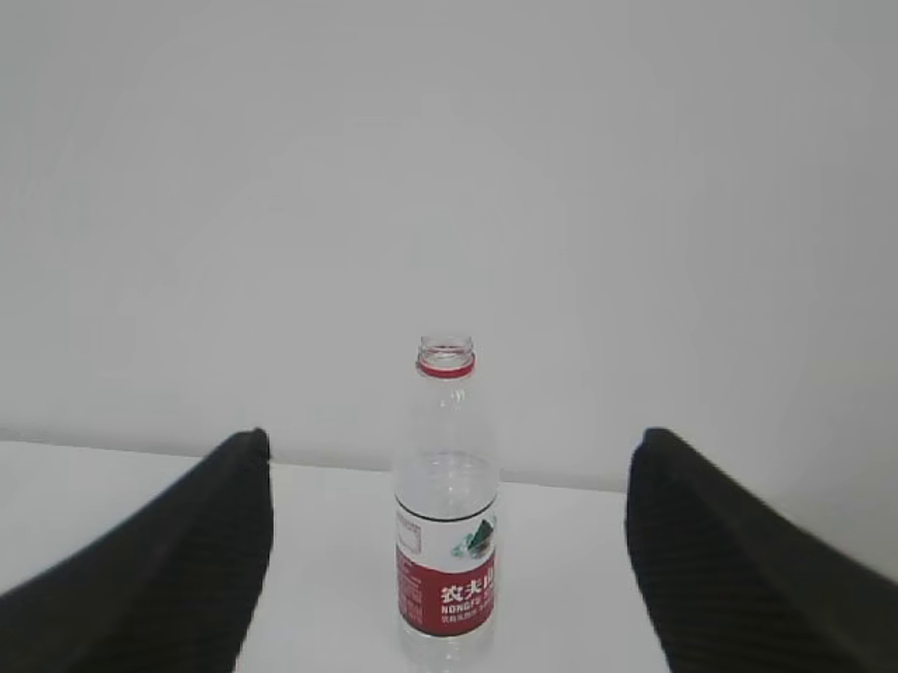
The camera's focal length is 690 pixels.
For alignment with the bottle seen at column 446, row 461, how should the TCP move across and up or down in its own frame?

right by 0.2 in, down by 6.3 in

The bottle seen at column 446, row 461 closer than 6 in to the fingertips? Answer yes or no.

no

